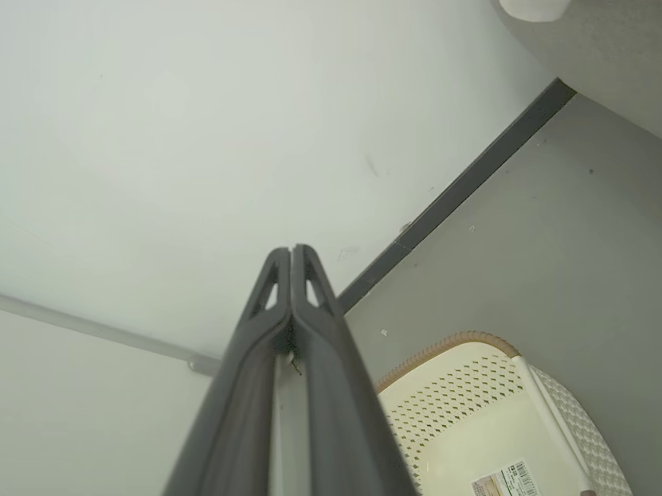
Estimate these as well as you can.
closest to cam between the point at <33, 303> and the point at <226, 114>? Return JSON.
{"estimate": "point at <226, 114>"}
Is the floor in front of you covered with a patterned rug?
No, it's plain grey.
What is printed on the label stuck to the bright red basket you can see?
The basket is cream rather than red, and its label has a barcode on it.
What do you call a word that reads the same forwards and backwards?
A palindrome
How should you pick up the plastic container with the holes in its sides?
Grip it gently by its rim or handle and lift it slowly, keeping it level.
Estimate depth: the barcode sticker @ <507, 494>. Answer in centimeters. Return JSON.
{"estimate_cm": 47.8}
